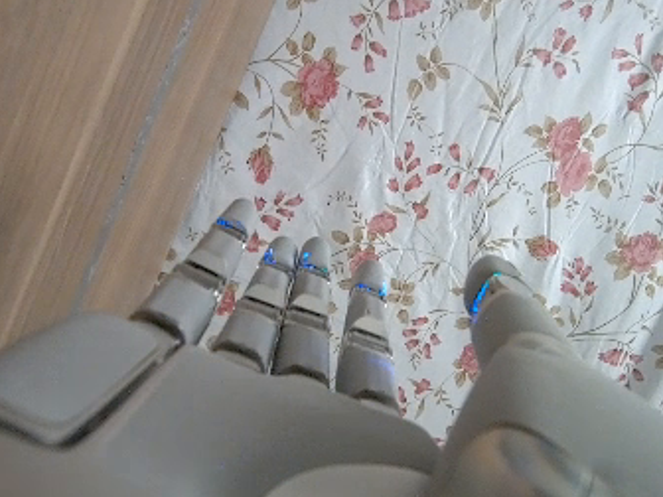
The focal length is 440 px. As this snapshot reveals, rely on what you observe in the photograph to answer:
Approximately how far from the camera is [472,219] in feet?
2.03

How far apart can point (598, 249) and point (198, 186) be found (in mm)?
563

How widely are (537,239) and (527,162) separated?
0.331 feet

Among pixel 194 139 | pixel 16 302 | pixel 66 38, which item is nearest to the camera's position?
pixel 66 38

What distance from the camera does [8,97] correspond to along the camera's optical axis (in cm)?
16.2

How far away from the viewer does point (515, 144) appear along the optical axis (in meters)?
0.61

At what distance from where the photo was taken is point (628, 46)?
1.998 feet

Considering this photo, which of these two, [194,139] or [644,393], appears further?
[644,393]

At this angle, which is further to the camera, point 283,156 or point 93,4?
point 283,156

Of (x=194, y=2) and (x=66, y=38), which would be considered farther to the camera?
(x=194, y=2)

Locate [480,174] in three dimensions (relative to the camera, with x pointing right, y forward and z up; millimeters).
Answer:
(201, 611, 92)

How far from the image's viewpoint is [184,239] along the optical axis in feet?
1.90

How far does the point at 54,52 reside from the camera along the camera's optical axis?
17.7cm

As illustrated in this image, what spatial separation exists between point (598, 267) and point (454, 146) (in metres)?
0.27

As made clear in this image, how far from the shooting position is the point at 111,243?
1.147ft

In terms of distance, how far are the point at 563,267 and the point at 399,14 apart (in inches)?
15.49

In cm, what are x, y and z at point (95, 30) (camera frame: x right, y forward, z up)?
(-10.8, 19.9, 9.1)

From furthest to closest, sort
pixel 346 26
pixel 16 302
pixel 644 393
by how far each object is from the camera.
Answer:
pixel 644 393 > pixel 346 26 > pixel 16 302

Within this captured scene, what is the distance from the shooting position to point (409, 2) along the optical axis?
0.57 metres

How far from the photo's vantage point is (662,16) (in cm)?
60.8

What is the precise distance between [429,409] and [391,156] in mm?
347

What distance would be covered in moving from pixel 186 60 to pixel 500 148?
0.43 metres

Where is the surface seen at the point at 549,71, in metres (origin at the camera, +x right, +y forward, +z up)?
(0.286, 0.603, 0.214)
